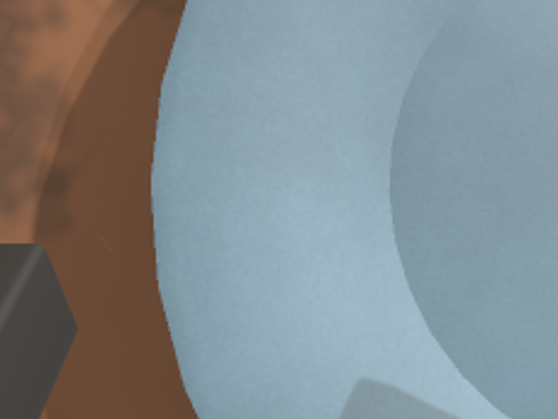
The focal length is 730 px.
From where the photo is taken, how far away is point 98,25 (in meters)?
0.13

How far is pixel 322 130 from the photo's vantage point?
0.12 metres

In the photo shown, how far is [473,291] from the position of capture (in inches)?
4.90

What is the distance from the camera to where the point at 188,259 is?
0.366ft

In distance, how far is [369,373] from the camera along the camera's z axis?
117mm

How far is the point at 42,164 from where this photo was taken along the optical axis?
0.431 feet

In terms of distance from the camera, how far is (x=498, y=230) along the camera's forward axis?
0.13 m

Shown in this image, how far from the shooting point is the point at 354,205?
0.404 feet

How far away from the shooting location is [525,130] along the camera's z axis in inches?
5.02
